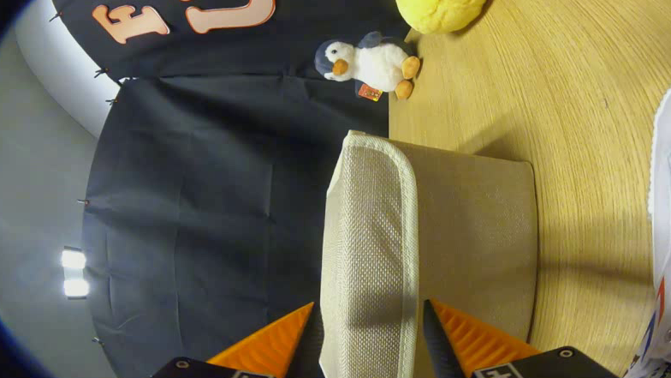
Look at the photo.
Query: Depth of the storage box located at (x=474, y=238) from the viewer? (in m)
Result: Somewhere near 0.178 m.
Query: what is distance of point (x=215, y=289) to the camera
(in m)
Result: That's 0.927 m.
Query: Determine whether the counter located at (x=581, y=84) is positioned farther from the camera than the toy penguin located at (x=371, y=64). (yes/no)
Result: no
Query: If I'm looking through this camera, how far away is point (x=382, y=74)? (in m)
Result: Somewhere near 0.533 m.
Query: If you measured from the camera, would point (x=192, y=128) or point (x=208, y=15) be closer?
Result: It looks like point (x=208, y=15) is nearer.
Query: Depth to point (x=390, y=255), please. (in m)
Result: I'd say 0.139 m.
